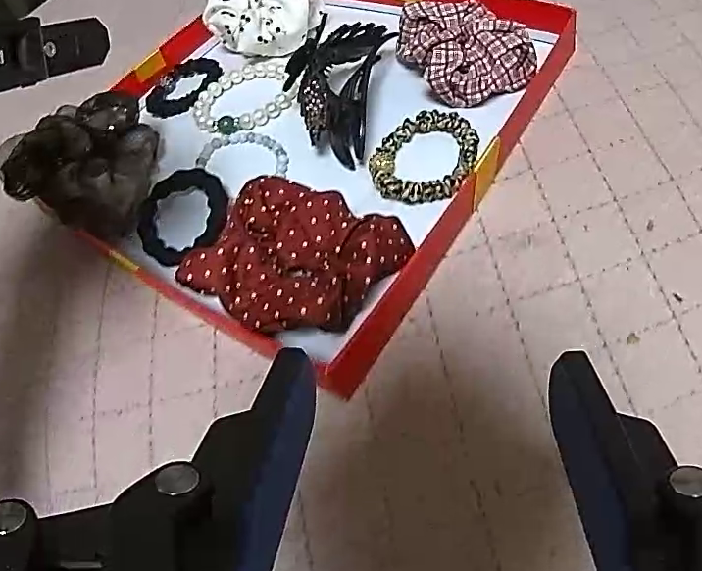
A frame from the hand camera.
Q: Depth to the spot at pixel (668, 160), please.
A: The spot at pixel (668, 160) is at a depth of 0.28 m.
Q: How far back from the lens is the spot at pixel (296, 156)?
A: The spot at pixel (296, 156) lies at roughly 0.33 m from the camera.
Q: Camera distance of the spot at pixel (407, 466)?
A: In camera coordinates, the spot at pixel (407, 466) has a depth of 0.22 m.
